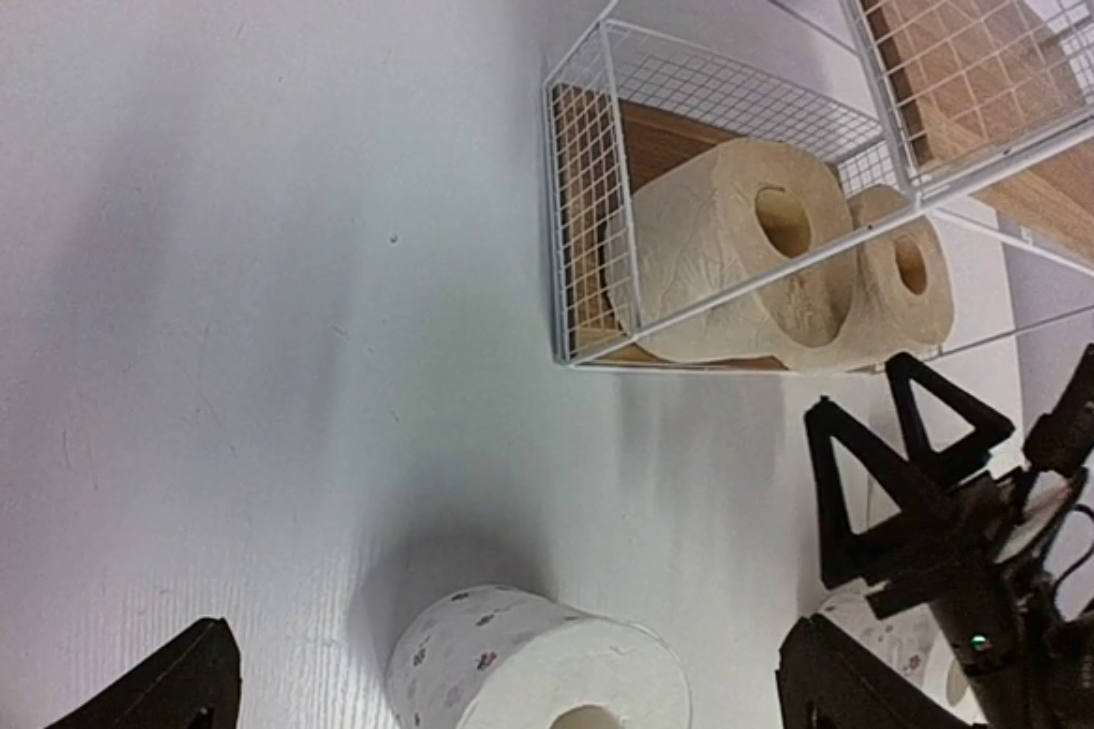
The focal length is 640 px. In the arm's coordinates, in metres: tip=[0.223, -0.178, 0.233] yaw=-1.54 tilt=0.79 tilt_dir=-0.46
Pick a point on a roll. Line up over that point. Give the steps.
Roll: pixel (523, 694)
Going straight down, the gripper lands at: (312, 539)
Error right in the picture ≈ 0.061 m
Error up in the picture ≈ -0.050 m
Picture right, in the arm's axes = (cos(yaw), sin(yaw)) = (cos(-1.54), sin(-1.54)) = (0.031, -1.000)
Picture up, in the arm's axes = (-sin(yaw), cos(yaw)) = (1.000, 0.031)
Move = error right · picture right + error up · picture up = 0.061 · (0.031, -1.000) + (-0.050) · (1.000, 0.031) = (-0.048, -0.063) m
New position = tip + move = (0.223, -0.178) + (-0.048, -0.063) = (0.175, -0.241) m
Length of the move = √((-0.048)² + (-0.063)²) = 0.079 m
Already lined up (within 0.02 m)? 0.079 ≥ 0.02, so no
